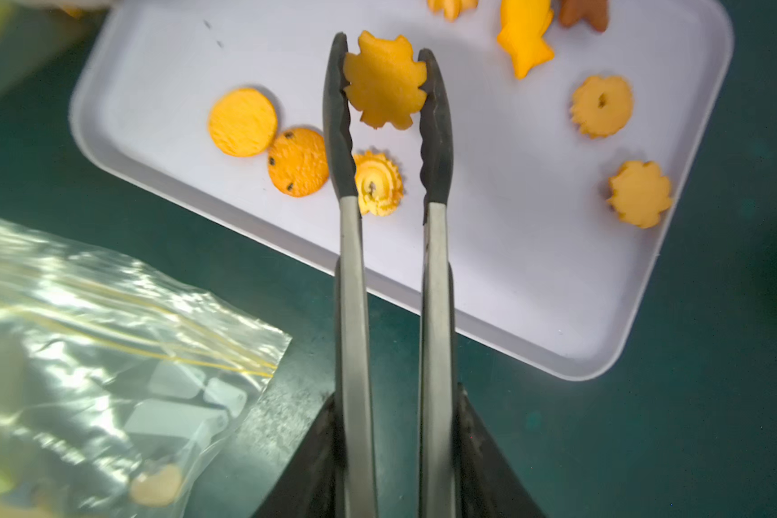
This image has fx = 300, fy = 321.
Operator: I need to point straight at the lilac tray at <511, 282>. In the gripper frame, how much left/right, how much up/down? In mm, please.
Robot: right: 80 mm, down: 29 mm
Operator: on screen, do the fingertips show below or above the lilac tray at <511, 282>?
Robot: below
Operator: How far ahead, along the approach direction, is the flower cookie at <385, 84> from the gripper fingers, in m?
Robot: ~0.072 m
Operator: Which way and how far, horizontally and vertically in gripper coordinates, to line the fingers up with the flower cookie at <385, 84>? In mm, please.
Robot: left: 4 mm, up: 86 mm
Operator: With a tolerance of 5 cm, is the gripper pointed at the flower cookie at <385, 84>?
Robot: no
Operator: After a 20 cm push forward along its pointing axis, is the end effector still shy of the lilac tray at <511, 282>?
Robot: no
